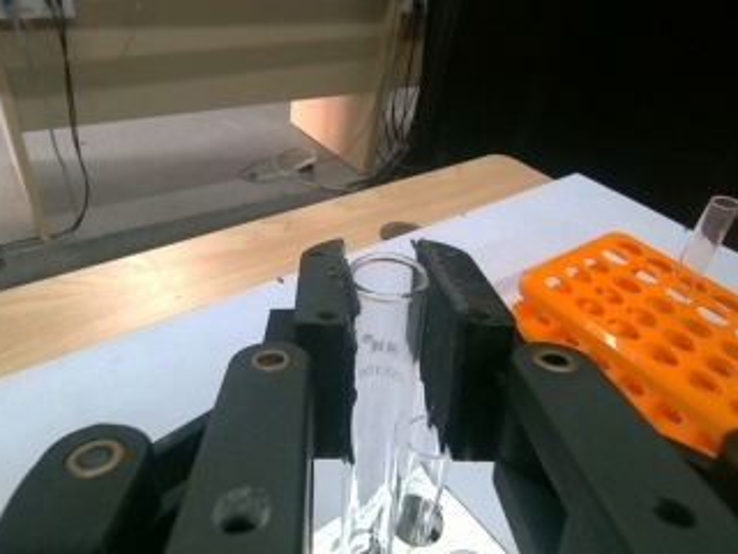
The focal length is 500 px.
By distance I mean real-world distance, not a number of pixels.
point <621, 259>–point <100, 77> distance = 1.34 metres
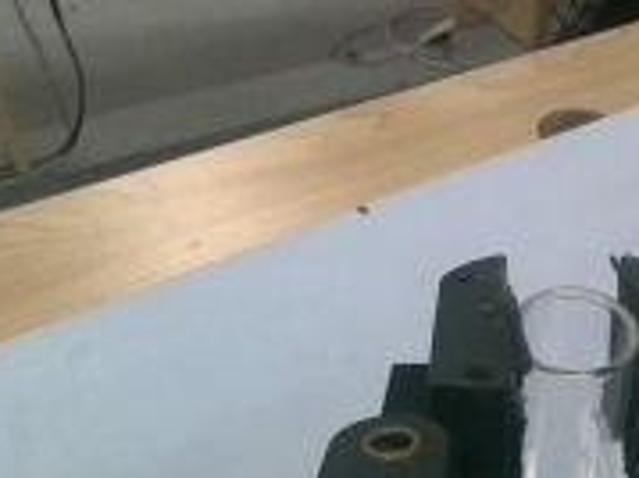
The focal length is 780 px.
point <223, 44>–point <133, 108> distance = 0.31 metres
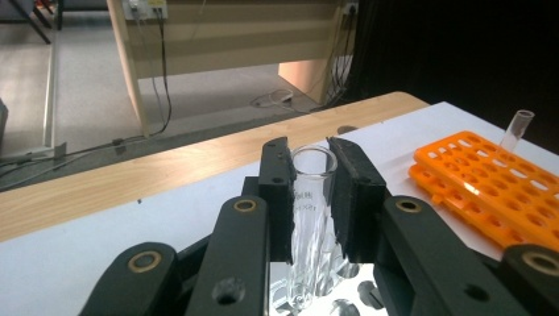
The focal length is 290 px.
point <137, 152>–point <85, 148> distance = 0.28 metres
